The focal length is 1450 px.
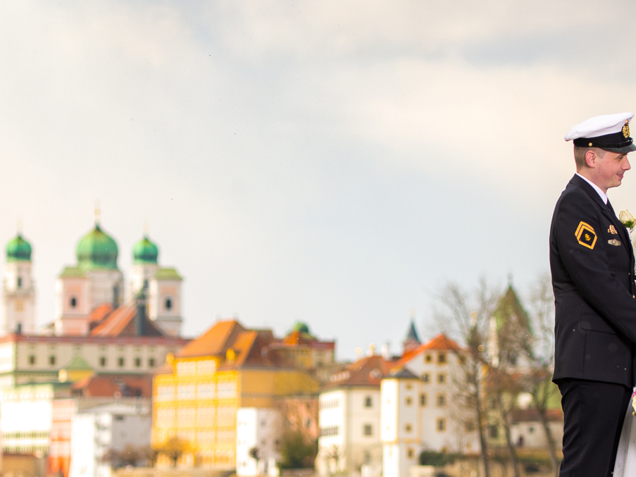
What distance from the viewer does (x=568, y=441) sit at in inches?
278

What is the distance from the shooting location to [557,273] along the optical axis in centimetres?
699

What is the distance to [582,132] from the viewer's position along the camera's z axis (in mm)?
6957

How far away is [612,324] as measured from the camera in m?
6.84

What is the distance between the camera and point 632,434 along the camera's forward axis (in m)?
7.04

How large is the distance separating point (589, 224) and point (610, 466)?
122 cm

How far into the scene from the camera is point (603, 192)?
7.00 metres

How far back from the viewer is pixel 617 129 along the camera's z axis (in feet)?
22.9

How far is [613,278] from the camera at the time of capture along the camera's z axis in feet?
22.2

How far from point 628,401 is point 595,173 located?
1115 millimetres

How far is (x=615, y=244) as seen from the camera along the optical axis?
269 inches

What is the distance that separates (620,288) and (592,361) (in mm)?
370

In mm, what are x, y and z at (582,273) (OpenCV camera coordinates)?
(1232, 164, 6751)

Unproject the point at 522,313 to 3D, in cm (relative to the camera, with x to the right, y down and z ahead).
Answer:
(778, 286, 5495)

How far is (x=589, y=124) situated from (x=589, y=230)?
20.8 inches

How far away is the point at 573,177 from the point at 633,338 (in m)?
0.83

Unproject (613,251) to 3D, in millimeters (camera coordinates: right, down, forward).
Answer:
(1391, 60, 6826)
